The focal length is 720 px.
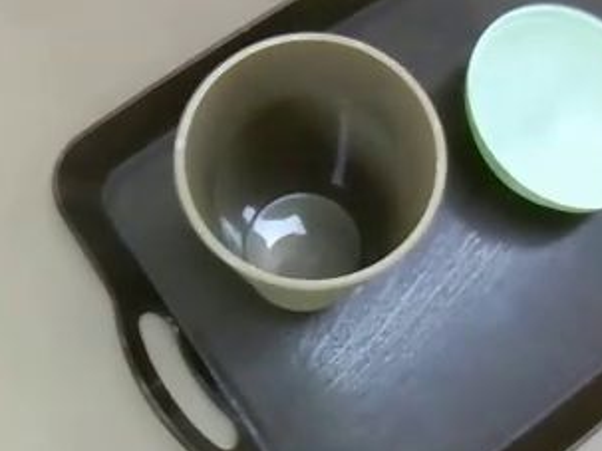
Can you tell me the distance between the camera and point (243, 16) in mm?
424

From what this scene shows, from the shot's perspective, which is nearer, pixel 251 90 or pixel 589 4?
pixel 251 90

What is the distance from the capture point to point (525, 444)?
1.197 ft

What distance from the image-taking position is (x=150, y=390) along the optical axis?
0.333 metres

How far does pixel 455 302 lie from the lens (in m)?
0.385

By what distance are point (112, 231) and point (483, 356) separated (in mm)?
212

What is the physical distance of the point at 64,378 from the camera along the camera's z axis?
0.372 meters

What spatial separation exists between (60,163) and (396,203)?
18.1cm

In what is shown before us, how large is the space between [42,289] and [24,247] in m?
0.027

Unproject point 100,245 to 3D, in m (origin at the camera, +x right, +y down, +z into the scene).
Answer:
(-0.104, 0.009, 0.367)

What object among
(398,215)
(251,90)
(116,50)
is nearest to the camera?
(251,90)

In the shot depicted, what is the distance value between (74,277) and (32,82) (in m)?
0.125

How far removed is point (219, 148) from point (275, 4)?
0.592 ft

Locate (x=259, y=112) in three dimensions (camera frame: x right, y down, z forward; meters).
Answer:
(-0.016, -0.045, 0.282)

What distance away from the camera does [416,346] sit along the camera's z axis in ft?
1.245

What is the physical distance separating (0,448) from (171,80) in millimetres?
225

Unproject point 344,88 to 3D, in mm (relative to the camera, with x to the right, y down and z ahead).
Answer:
(17, -52, 269)

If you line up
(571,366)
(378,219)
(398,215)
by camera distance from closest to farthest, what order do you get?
1. (398,215)
2. (378,219)
3. (571,366)

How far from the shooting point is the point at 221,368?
1.224 feet

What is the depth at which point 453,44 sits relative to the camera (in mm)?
421

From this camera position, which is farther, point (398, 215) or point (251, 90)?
point (398, 215)

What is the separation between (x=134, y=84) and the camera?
0.412m
